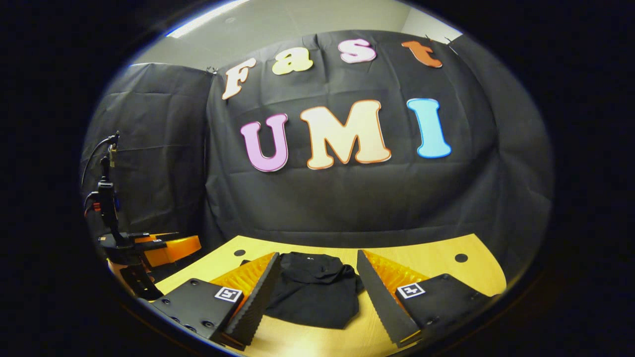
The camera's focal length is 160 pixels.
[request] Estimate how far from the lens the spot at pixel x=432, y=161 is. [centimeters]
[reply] Estimated at 52.4 cm.
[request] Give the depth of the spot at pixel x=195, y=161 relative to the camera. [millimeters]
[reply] Approximately 841 mm.
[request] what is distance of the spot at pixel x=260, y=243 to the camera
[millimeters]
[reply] The depth is 662 mm.
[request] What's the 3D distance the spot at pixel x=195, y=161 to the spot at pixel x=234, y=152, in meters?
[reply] The distance is about 0.330 m.
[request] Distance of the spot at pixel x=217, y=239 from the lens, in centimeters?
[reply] Around 94.4 cm.
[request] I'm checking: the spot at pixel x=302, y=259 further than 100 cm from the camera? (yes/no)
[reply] no
